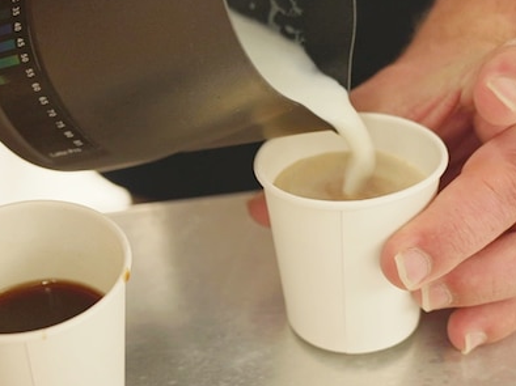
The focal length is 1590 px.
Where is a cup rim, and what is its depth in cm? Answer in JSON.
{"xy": [26, 333], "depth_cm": 45.7}
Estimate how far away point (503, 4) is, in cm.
59.0
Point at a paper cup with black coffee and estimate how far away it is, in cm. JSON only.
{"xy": [33, 326], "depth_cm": 49.2}
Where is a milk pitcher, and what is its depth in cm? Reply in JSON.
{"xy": [151, 11], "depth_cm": 45.6}
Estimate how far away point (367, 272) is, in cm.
50.2
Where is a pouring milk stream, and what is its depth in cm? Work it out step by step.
Location: (309, 92)
Endpoints: (233, 12), (375, 169)
Apparent span = sqrt((375 - 233)**2 + (169 - 12)**2) = 212 px
Physical span ~ 6.9 cm
Depth = focal length * physical span / apparent span = 1590 * 6.9 / 212 = 51.8 cm
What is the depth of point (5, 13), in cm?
48.1
